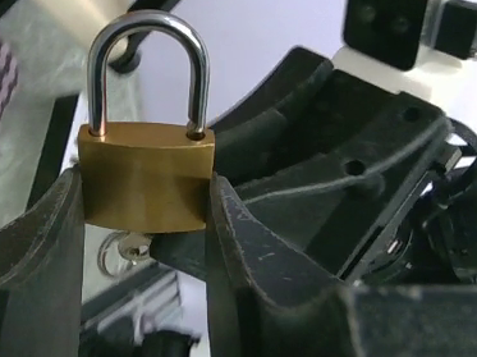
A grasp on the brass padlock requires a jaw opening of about 30 millimetres.
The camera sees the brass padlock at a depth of 134 millimetres.
